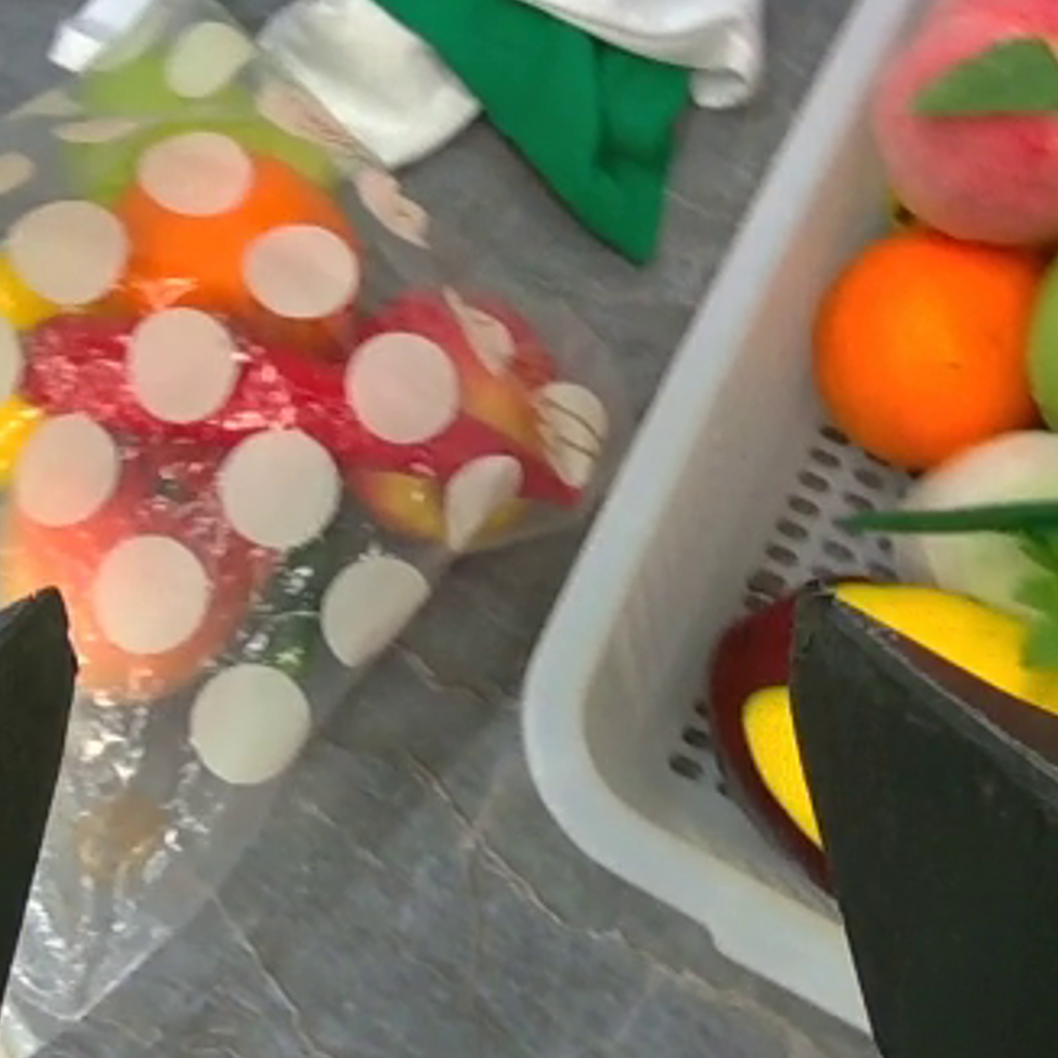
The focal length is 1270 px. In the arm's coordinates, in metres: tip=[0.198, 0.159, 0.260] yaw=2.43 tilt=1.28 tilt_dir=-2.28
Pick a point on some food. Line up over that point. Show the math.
Food: at (1020, 98)
Spot straight below the gripper: (433, 857)
Gap right in the picture ≈ 0.150 m
Gap up in the picture ≈ 0.169 m
Picture right, in the arm's axes = (cos(yaw), sin(yaw)) = (cos(2.43), sin(2.43)) = (-0.757, 0.653)
Picture up, in the arm's axes = (-sin(yaw), cos(yaw)) = (-0.653, -0.757)
Move = gap right × picture right + gap up × picture up = 0.150 × (-0.757, 0.653) + 0.169 × (-0.653, -0.757) = (-0.224, -0.030) m
New position = tip + move = (0.198, 0.159) + (-0.224, -0.030) = (-0.026, 0.129) m
Distance to move = √((-0.224)² + (-0.030)²) = 0.226 m
Lined up before the move (within 0.02 m)? 0.226 ≥ 0.02, so no
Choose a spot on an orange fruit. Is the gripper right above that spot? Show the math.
Orange fruit: at (920, 334)
Spot straight below the gripper: (433, 857)
Gap right in the picture ≈ 0.141 m
Gap up in the picture ≈ 0.135 m
Picture right, in the arm's axes = (cos(yaw), sin(yaw)) = (cos(2.43), sin(2.43)) = (-0.757, 0.653)
Picture up, in the arm's axes = (-sin(yaw), cos(yaw)) = (-0.653, -0.757)
Move = gap right × picture right + gap up × picture up = 0.141 × (-0.757, 0.653) + 0.135 × (-0.653, -0.757) = (-0.195, -0.010) m
New position = tip + move = (0.198, 0.159) + (-0.195, -0.010) = (0.003, 0.149) m
Distance to move = √((-0.195)² + (-0.010)²) = 0.195 m
Lined up (within 0.02 m)? 0.195 ≥ 0.02, so no
